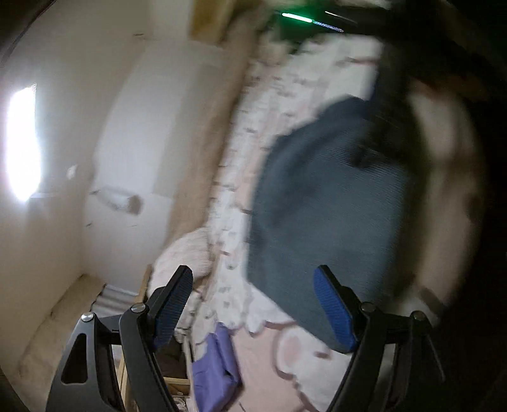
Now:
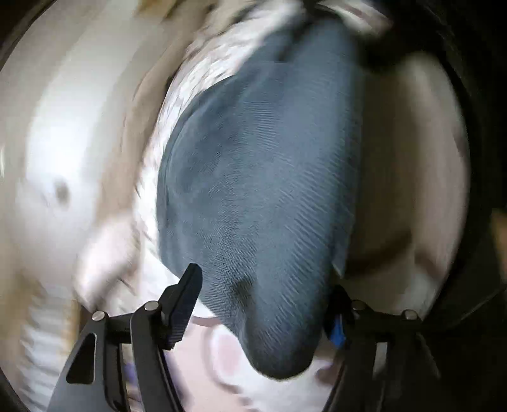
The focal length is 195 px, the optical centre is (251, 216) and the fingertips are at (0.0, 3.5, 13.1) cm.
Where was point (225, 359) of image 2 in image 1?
[288, 354]
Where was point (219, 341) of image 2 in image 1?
[287, 341]
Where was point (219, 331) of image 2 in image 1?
[290, 333]
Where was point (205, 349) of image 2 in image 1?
[273, 347]
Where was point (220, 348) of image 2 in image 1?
[286, 346]
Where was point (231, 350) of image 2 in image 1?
[297, 346]
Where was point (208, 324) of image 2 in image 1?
[279, 328]
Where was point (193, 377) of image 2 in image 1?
[256, 371]
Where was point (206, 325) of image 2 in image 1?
[277, 329]
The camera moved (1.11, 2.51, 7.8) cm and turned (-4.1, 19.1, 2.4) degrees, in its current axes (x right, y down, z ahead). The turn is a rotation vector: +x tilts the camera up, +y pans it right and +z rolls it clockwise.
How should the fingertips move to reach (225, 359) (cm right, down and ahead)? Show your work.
Match in image 1: (288, 354)
Lens distortion: too large to triangulate
Estimated depth ≈ 17.1 cm
Right of the camera ≈ -2.8 cm
Down from the camera ≈ 15.6 cm
Offset = (right, down, depth) - fingertips = (-2.8, 15.6, 17.1) - (0.0, 3.5, 13.1) = (-2.8, 12.1, 4.0) cm
Between the fingers? no
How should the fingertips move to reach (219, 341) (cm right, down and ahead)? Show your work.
Match in image 1: (287, 341)
Lens distortion: too large to triangulate
Estimated depth ≈ 18.6 cm
Right of the camera ≈ -3.6 cm
Down from the camera ≈ 14.1 cm
Offset = (right, down, depth) - fingertips = (-3.6, 14.1, 18.6) - (0.0, 3.5, 13.1) = (-3.6, 10.6, 5.5) cm
Between the fingers? no
